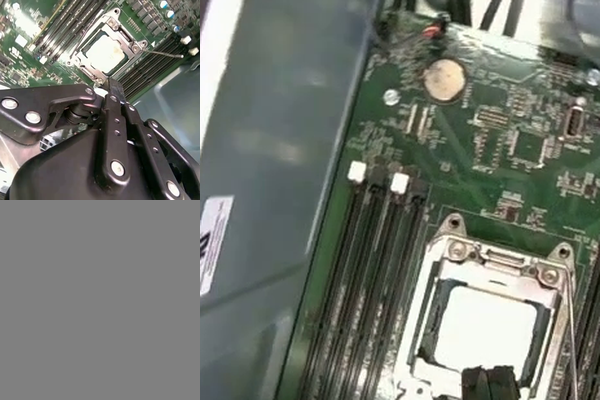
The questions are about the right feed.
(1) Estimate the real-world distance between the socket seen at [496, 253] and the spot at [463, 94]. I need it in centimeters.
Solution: About 7.9cm, straight-line.
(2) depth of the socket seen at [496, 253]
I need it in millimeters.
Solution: The camera is 245mm from the socket seen at [496, 253].
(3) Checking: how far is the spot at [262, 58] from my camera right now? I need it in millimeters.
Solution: It's about 152mm away.
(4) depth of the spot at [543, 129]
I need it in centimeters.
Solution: Estimated at 24.8cm.
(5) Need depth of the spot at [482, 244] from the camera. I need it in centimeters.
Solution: It's 24.6cm away.
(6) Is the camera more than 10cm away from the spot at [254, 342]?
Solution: Yes
